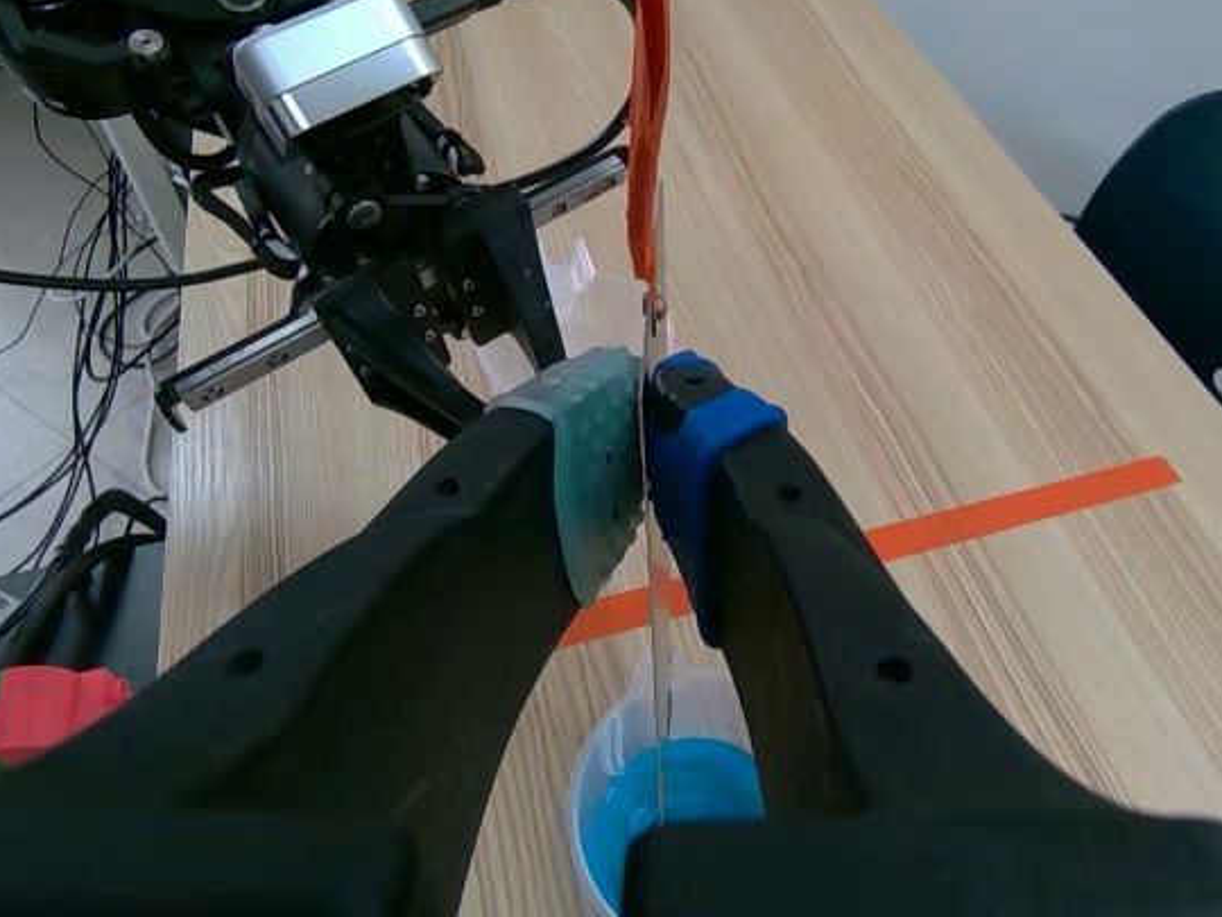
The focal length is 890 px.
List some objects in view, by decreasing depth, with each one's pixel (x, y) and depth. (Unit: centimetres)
- orange tape strip: [614, 614]; 42.5 cm
- clear plastic cup: [709, 764]; 36.4 cm

